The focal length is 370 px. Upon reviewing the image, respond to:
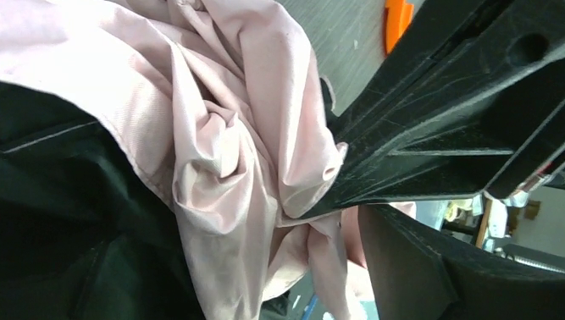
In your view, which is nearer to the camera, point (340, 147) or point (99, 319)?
point (99, 319)

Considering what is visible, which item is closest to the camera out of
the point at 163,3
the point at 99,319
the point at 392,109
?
the point at 99,319

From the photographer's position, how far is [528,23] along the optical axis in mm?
98

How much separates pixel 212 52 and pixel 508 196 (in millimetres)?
122

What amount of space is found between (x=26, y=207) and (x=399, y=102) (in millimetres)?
115

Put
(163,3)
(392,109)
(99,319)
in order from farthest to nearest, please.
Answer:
(163,3) → (392,109) → (99,319)

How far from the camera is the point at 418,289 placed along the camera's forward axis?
93mm

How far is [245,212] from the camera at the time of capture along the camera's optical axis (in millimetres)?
100

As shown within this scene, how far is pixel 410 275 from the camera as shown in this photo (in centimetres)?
9.9

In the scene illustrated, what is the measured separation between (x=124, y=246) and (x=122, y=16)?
0.067m

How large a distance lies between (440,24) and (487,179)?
0.064 metres

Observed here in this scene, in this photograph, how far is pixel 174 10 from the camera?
0.122 metres

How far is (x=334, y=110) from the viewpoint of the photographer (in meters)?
0.324

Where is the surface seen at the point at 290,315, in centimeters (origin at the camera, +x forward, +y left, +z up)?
(32.1, -0.7, -13.6)

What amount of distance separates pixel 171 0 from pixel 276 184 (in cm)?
7.1

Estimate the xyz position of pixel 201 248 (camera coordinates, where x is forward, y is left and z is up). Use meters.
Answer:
(0.099, 0.022, -0.024)

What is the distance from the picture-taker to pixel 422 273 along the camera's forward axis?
91mm

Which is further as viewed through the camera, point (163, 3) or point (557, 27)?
point (163, 3)

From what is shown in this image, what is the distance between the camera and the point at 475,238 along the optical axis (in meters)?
1.890

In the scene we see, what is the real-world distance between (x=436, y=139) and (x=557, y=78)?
3.8cm

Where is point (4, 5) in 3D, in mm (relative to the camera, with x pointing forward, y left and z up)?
(77, 61, 34)

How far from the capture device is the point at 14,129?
0.088 m

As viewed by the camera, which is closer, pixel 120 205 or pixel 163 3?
pixel 120 205
